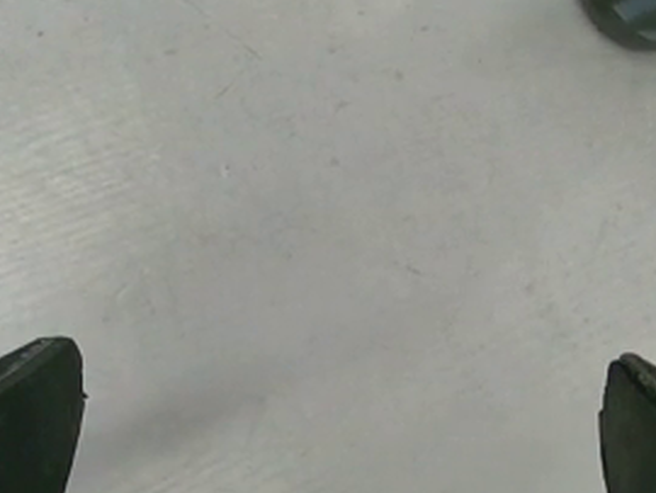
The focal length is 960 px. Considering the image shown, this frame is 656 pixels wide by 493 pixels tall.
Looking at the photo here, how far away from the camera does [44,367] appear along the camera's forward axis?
0.136 meters

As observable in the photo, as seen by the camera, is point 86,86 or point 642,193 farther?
point 642,193

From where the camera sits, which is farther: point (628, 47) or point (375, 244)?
point (628, 47)

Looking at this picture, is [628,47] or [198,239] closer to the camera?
[198,239]

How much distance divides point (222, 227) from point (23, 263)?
62mm

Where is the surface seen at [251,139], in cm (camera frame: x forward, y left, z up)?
(31.9, 2.5, 3.5)

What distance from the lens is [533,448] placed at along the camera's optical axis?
0.334m

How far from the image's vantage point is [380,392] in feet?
1.054

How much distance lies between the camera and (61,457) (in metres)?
0.143

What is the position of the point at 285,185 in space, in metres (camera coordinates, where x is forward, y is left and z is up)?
(0.321, 0.014, 0.020)

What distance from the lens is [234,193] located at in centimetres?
31.6

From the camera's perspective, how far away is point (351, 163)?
328mm

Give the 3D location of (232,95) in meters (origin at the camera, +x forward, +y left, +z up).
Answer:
(0.319, 0.031, 0.050)

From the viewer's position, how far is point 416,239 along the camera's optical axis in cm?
33.1

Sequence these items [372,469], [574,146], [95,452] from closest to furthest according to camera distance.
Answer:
[95,452], [372,469], [574,146]

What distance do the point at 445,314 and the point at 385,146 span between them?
2.43 inches

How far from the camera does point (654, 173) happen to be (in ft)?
1.181

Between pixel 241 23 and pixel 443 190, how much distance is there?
0.090 meters

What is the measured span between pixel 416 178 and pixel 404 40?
50 millimetres

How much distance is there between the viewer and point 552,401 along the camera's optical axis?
338mm

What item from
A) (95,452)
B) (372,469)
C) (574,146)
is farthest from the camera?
(574,146)

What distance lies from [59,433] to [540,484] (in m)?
0.230

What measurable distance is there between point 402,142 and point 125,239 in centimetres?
10.0
